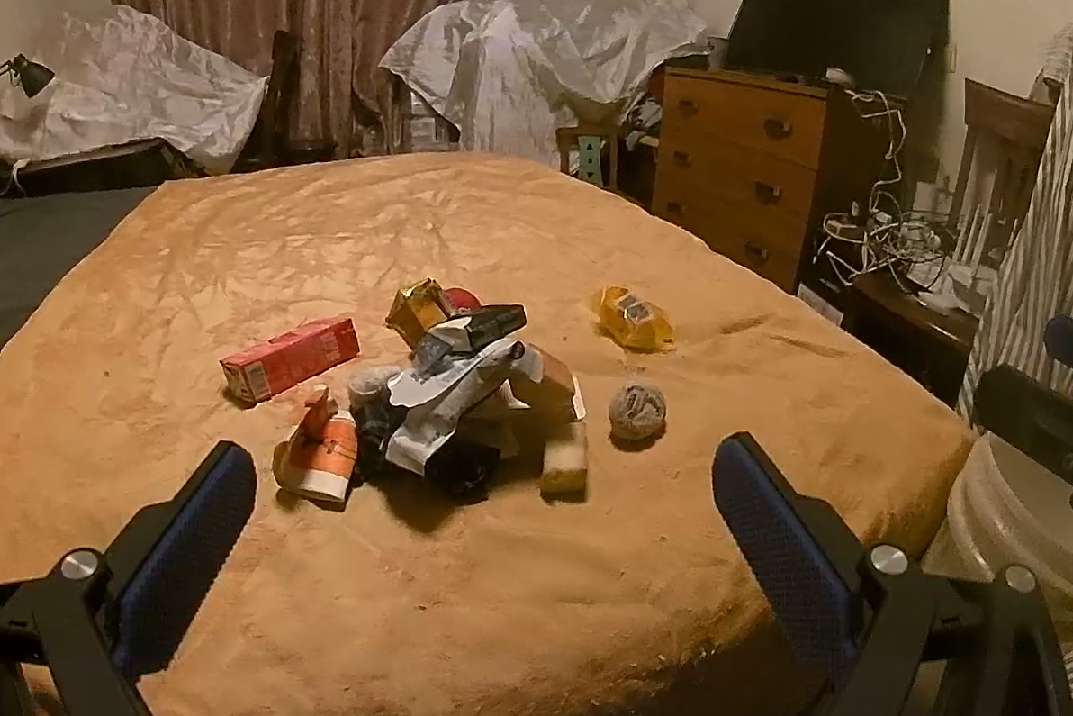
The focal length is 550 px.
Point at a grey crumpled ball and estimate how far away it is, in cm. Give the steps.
Location: (636, 411)
Endpoints: (638, 382), (638, 446)
Size in the image = 446 - 382 = 64 px
Physical size ~ 5.2 cm
Distance = focal length * physical size / size in the image = 550 * 5.2 / 64 = 44.7 cm
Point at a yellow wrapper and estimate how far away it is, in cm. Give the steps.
Location: (632, 319)
Endpoints: (597, 301), (669, 346)
Size in the image = sqrt((669 - 597)**2 + (346 - 301)**2) = 85 px
Physical size ~ 9.2 cm
Distance = focal length * physical size / size in the image = 550 * 9.2 / 85 = 59.5 cm
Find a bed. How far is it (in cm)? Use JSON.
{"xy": [392, 645], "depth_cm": 26.6}
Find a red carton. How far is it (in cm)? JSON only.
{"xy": [293, 361], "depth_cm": 48.3}
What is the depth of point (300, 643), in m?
0.259
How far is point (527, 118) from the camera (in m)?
2.107
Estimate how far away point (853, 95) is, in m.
1.146
